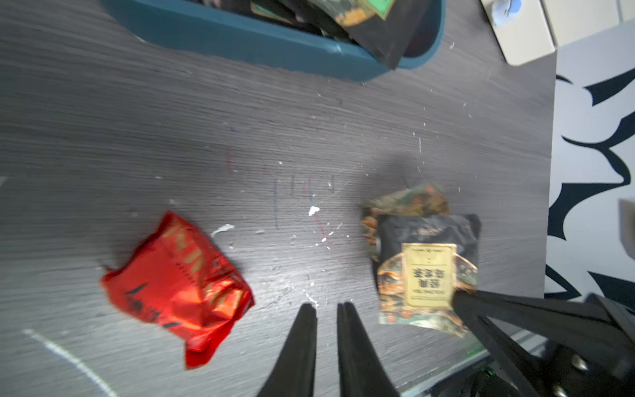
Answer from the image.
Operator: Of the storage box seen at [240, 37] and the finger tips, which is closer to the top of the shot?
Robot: The storage box seen at [240, 37] is nearer the top of the shot than the finger tips.
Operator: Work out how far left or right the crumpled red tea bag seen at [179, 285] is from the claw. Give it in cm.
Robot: It's 8.3 centimeters to the left.
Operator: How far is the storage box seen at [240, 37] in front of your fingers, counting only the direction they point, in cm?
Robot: 8.8 centimeters ahead.
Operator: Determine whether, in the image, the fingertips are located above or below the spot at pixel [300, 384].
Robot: The fingertips appear above the spot at pixel [300, 384] in the image.
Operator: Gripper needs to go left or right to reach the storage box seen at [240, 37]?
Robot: Left, as far as I can tell.
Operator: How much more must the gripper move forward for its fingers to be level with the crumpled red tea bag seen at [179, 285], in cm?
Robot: 3.1 centimeters from the fingertips.
